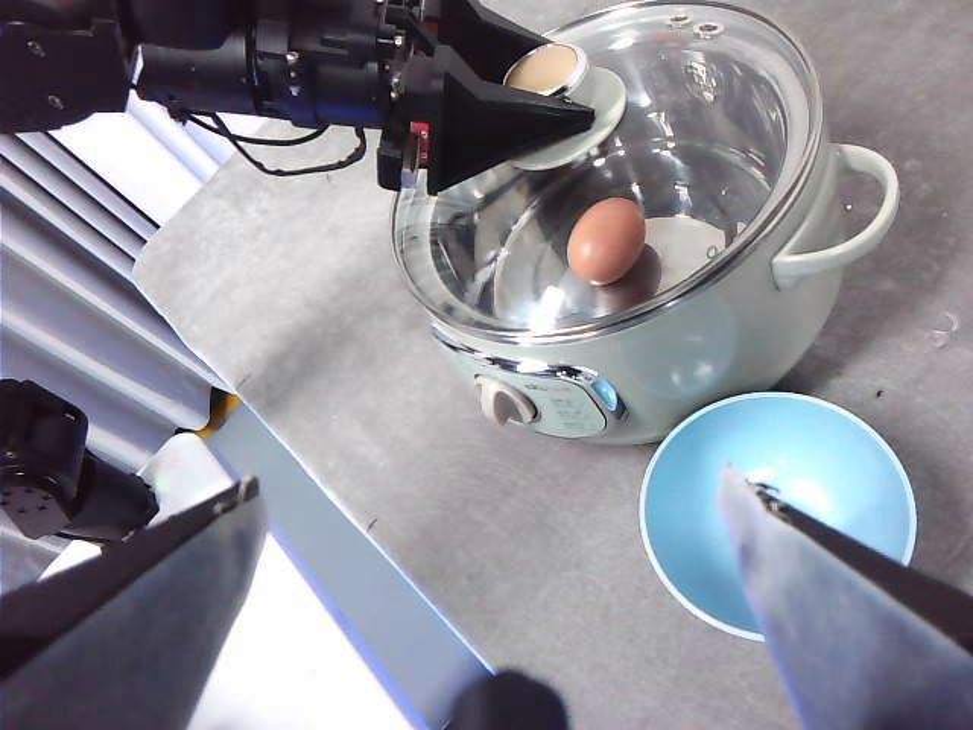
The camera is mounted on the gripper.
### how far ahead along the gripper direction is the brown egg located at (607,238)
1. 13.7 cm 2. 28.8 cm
2.

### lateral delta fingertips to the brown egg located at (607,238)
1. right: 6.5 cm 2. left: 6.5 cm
1.

